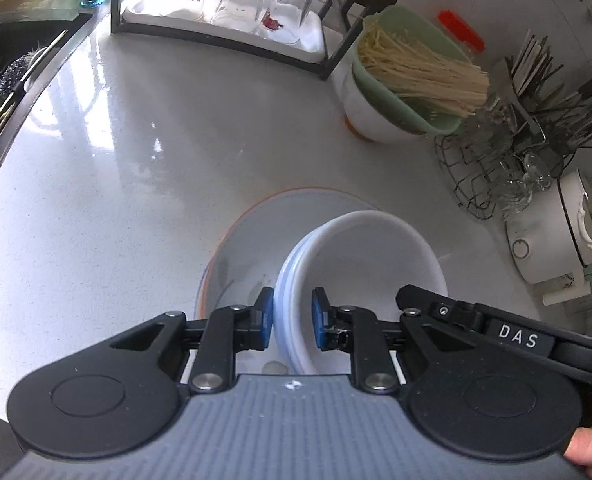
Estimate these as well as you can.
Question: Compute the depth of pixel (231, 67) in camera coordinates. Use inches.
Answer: 11.4 inches

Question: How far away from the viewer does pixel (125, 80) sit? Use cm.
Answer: 23.0 centimeters

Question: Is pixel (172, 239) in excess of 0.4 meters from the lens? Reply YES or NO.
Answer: NO

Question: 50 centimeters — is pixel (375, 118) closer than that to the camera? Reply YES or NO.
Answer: YES

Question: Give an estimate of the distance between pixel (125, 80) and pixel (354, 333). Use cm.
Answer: 30.5 centimeters

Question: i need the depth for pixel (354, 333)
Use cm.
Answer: 8.7 centimeters

